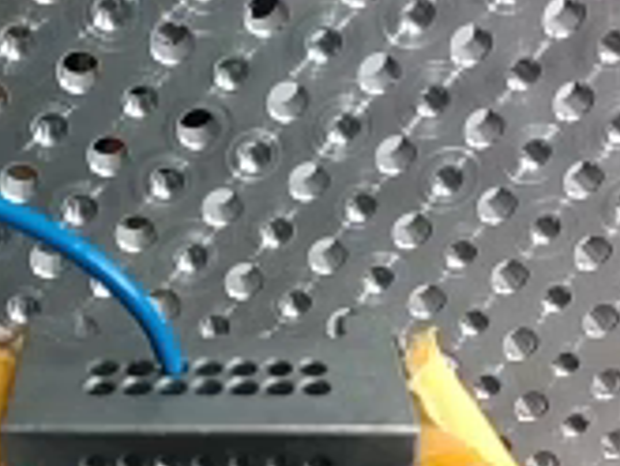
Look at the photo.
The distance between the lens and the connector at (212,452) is 11.0 centimetres.
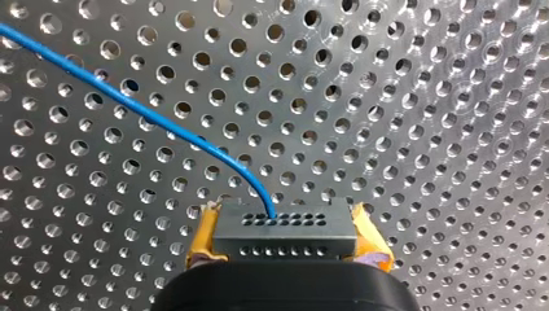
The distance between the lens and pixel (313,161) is 23.1 centimetres.
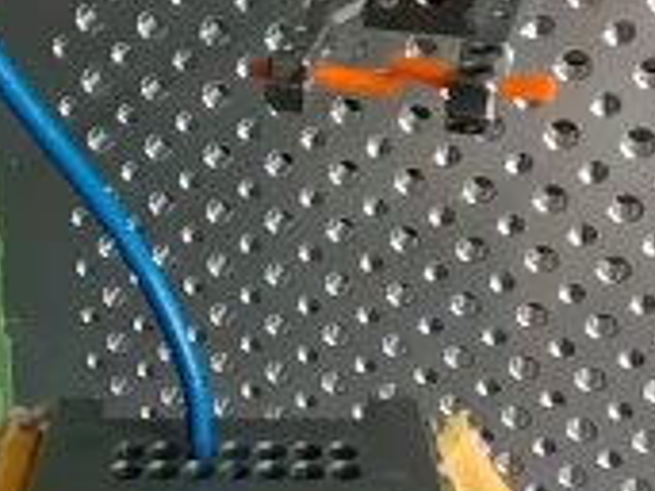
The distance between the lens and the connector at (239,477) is 11.2 centimetres.
